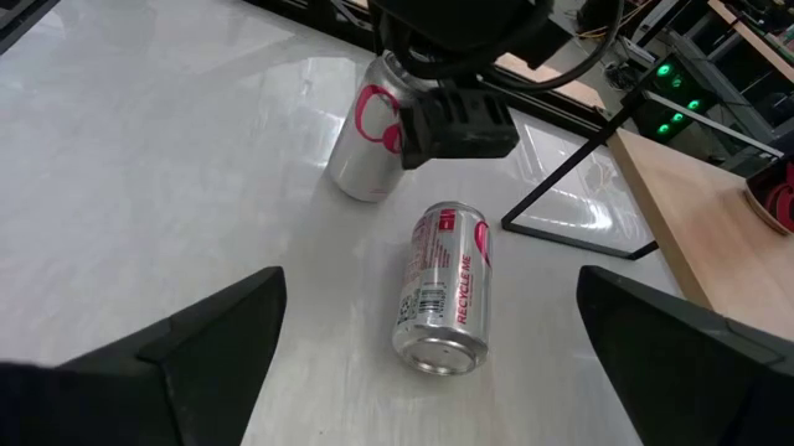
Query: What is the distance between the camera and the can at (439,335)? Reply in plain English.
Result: Along the camera's viewing axis, the can at (439,335) is 9.8 in out.
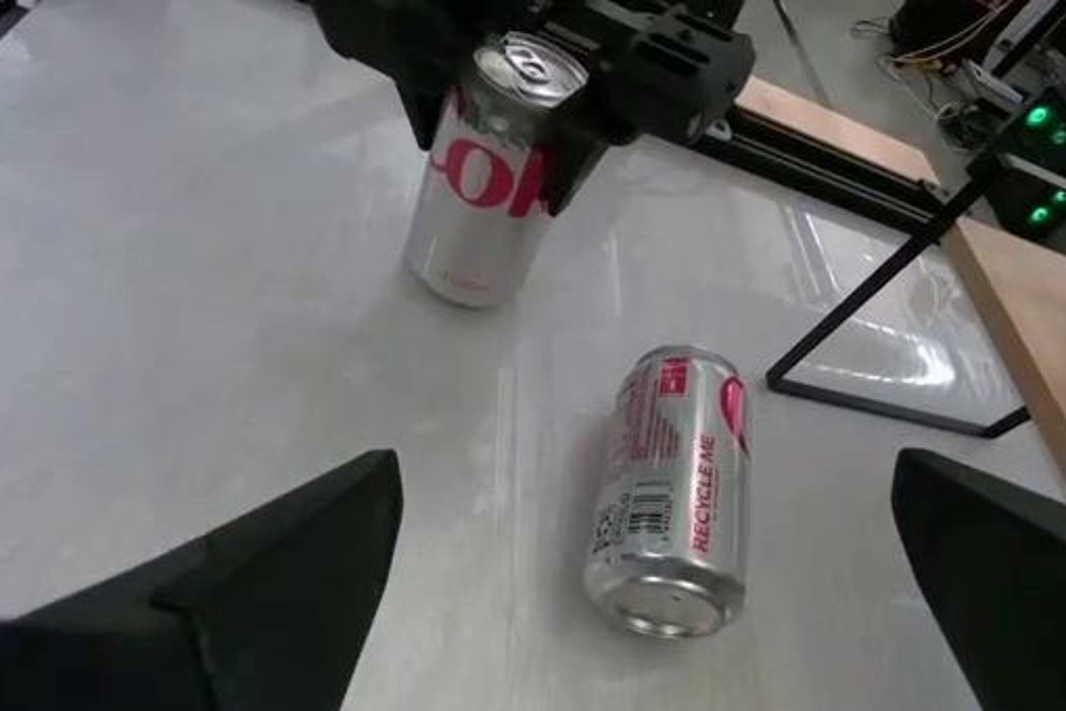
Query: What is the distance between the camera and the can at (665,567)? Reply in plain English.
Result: Along the camera's viewing axis, the can at (665,567) is 9.8 in out.
